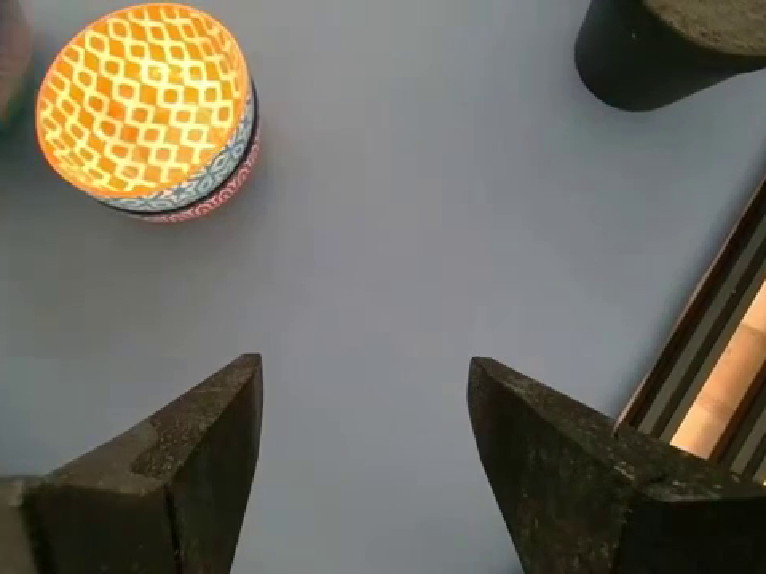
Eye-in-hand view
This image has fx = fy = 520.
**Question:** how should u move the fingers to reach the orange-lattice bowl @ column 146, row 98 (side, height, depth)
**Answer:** Left: 0.101 meters; up: 0.055 meters; forward: 0.189 meters

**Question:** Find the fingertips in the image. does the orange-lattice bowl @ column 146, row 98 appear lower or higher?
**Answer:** Higher

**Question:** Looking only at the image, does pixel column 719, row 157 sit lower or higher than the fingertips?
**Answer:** Higher

